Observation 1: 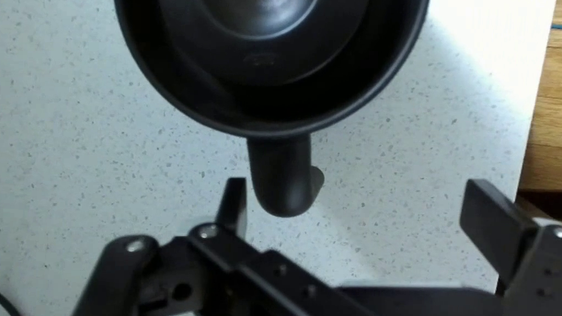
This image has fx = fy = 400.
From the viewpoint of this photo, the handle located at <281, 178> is 0.186 meters away.
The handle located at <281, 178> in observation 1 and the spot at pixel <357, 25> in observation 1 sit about 0.075 meters from each other.
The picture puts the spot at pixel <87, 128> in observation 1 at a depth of 0.370 meters.
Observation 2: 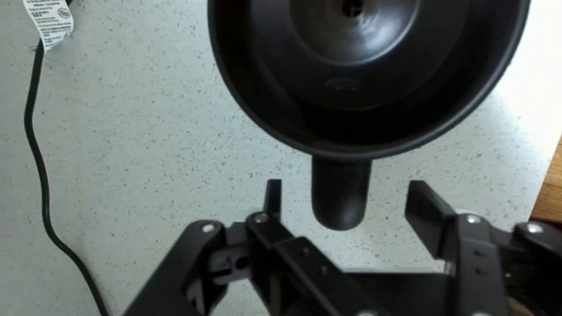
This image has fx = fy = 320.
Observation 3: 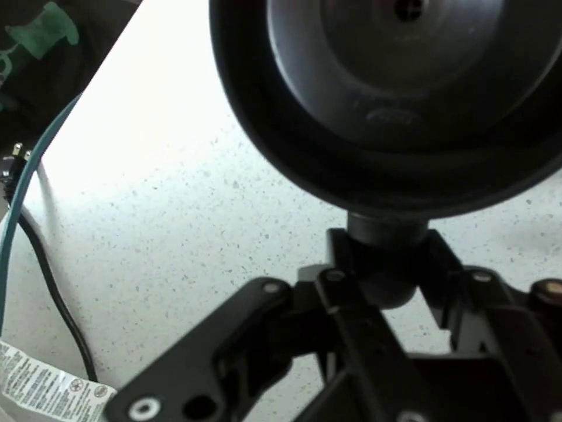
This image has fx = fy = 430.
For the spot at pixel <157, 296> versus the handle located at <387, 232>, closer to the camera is the handle located at <387, 232>.
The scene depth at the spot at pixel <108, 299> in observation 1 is 0.087 meters.
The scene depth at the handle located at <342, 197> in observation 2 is 0.160 meters.
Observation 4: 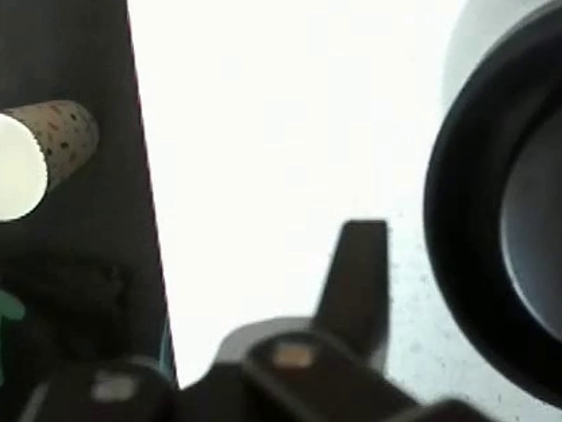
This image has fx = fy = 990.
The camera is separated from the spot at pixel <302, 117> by 0.468 meters.
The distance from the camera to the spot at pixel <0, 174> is 0.837 meters.
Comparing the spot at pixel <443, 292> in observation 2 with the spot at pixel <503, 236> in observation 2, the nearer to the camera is the spot at pixel <443, 292> in observation 2.
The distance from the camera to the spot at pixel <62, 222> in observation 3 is 0.402 meters.
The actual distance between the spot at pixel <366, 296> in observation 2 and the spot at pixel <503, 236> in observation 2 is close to 0.077 meters.
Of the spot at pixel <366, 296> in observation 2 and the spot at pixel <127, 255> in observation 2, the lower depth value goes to the spot at pixel <366, 296> in observation 2.
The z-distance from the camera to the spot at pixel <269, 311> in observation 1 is 0.087 meters.
